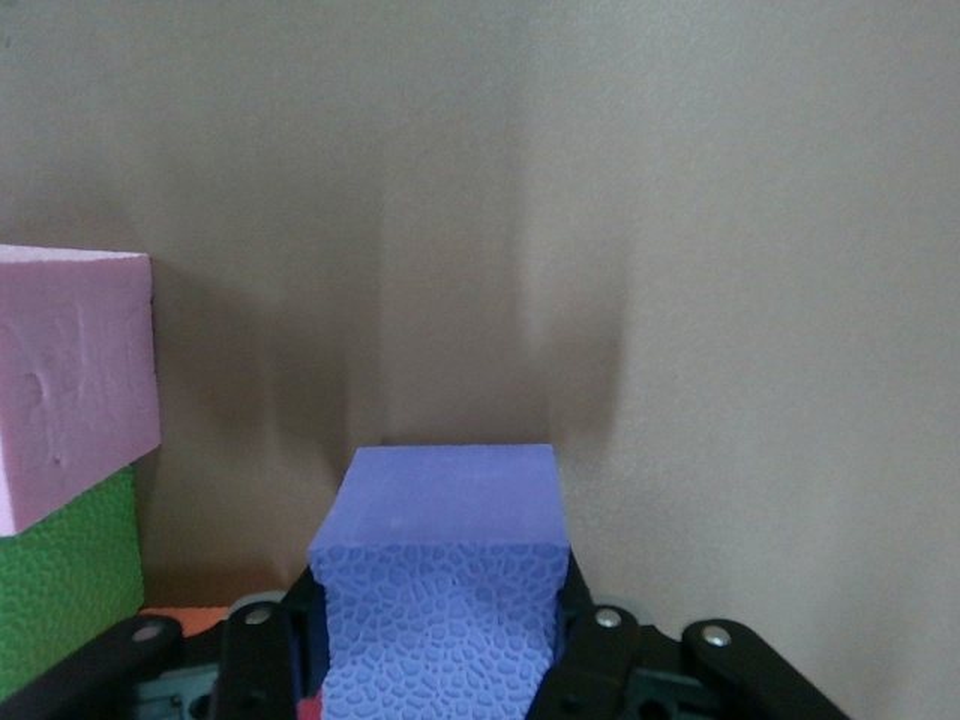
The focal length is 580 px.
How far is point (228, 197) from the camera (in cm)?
17.0
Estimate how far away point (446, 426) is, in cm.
18.2
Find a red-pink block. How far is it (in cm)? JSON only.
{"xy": [78, 378], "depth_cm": 14.8}
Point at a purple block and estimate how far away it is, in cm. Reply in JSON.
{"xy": [441, 546], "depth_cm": 12.8}
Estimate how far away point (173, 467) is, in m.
0.189
